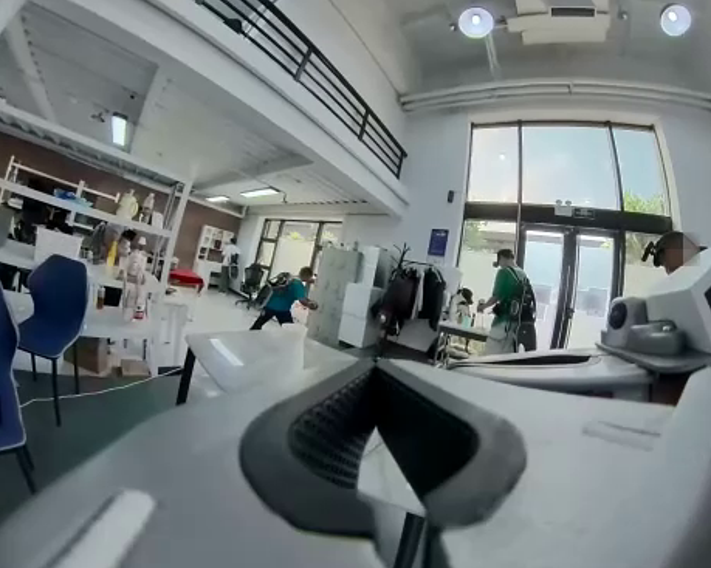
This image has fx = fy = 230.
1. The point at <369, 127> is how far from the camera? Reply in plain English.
About 3.20 metres from the camera.
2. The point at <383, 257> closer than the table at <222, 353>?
No
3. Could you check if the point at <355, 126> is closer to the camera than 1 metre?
No
